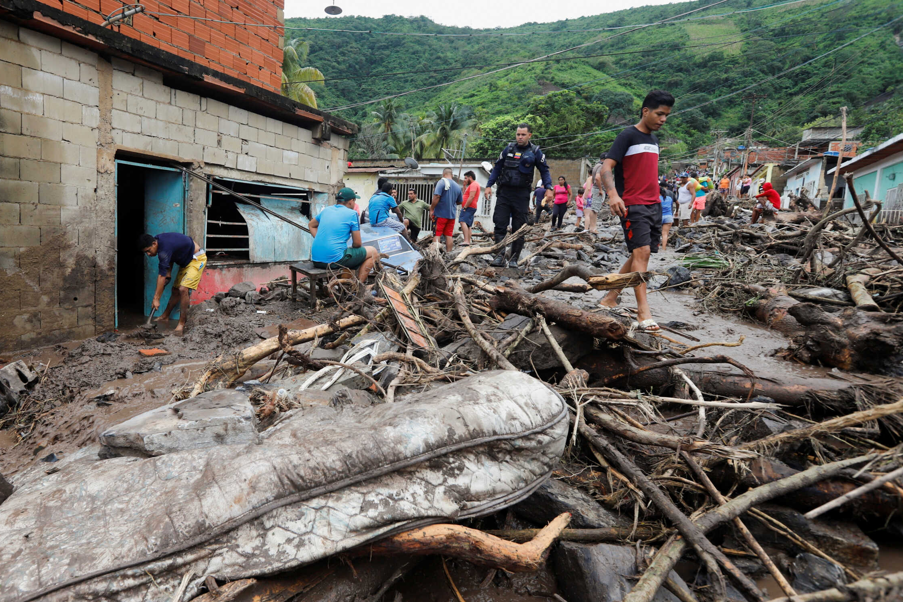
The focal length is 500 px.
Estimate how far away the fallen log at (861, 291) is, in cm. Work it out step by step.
Endpoints: (857, 274), (868, 310)
Real size ≈ 31.9 cm
Apparent size = sqrt((868 - 857)^2 + (310 - 274)^2) = 38 px
Depth = focal length * real size / apparent size = 500 * 31.9 / 38 = 419.7 cm
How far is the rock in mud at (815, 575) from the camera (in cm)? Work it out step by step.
Endpoints: (792, 573), (845, 573)
Real size ≈ 18.4 cm
Apparent size = 845 - 792 = 53 px
Depth = focal length * real size / apparent size = 500 * 18.4 / 53 = 173.6 cm
